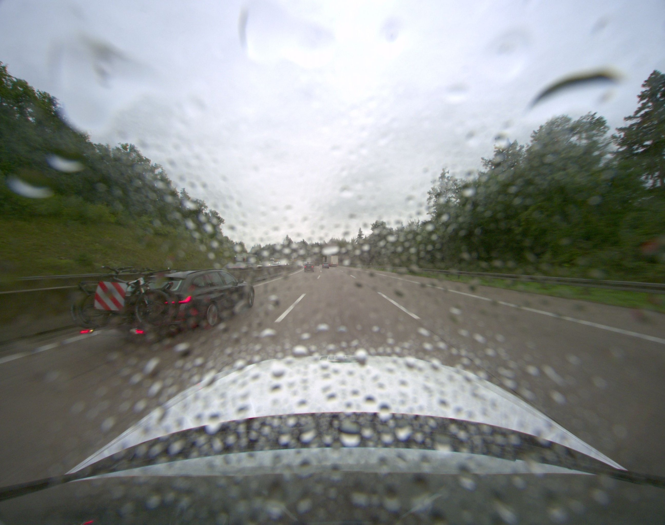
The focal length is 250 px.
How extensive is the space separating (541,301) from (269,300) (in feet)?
33.5

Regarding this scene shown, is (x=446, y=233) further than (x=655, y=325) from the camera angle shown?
Yes

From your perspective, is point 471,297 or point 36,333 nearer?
point 36,333

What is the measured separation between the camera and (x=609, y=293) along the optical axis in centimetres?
962

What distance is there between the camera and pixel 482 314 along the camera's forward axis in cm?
702

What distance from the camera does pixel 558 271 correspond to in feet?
49.1

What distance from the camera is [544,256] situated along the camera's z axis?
54.1 feet

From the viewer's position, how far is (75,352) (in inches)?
128

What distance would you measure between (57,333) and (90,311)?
0.38m

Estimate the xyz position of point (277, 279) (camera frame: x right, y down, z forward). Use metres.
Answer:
(-5.89, 1.76, 24.45)

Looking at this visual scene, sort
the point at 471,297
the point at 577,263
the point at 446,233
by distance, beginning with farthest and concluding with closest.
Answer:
the point at 446,233, the point at 577,263, the point at 471,297

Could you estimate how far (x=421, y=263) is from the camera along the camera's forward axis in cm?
3644

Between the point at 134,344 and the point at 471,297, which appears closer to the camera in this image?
the point at 134,344

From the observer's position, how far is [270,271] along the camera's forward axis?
26603 mm

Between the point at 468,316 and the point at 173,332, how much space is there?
23.0 feet

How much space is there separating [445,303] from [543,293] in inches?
215

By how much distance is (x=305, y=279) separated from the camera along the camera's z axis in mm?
24170

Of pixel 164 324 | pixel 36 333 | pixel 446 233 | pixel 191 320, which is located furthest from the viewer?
pixel 446 233

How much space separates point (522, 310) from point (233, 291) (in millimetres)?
8598

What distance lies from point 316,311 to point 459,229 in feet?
75.5

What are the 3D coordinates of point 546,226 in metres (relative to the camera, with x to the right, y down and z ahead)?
(13.81, -2.26, 16.43)

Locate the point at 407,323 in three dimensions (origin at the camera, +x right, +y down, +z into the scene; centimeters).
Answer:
(168, 149, 598)

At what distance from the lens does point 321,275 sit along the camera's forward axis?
3039cm
